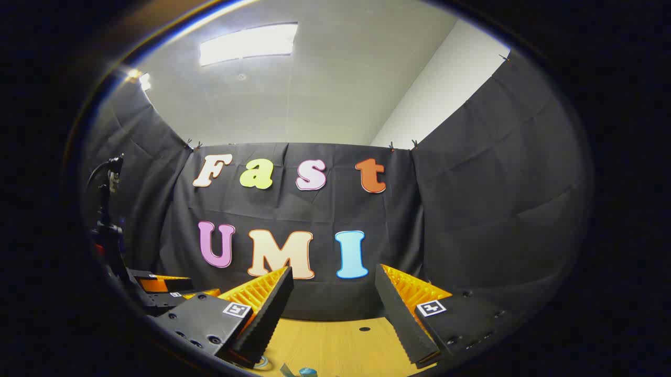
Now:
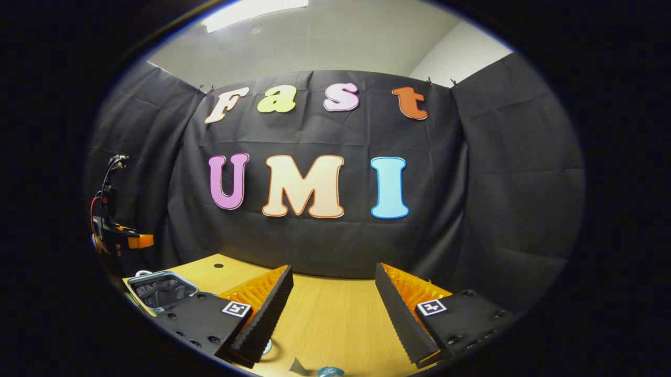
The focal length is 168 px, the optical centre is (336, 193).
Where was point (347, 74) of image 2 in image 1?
[317, 147]
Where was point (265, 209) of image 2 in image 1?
[250, 271]
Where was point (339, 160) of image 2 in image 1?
[309, 235]
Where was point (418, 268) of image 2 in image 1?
[384, 315]
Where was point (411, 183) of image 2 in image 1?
[369, 249]
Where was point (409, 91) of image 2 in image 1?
[371, 164]
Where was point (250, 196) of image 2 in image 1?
[237, 259]
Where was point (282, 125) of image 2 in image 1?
[261, 201]
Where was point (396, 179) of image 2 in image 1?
[356, 249]
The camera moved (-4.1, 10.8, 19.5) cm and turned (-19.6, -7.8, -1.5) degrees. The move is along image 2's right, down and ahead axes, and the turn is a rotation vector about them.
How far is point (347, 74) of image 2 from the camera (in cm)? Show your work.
Match in image 1: (317, 147)
Lens distortion: too large to triangulate
Estimated depth ≈ 82.1 cm
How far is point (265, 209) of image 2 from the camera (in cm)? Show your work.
Match in image 1: (250, 271)
Lens distortion: too large to triangulate
Estimated depth ≈ 70.2 cm
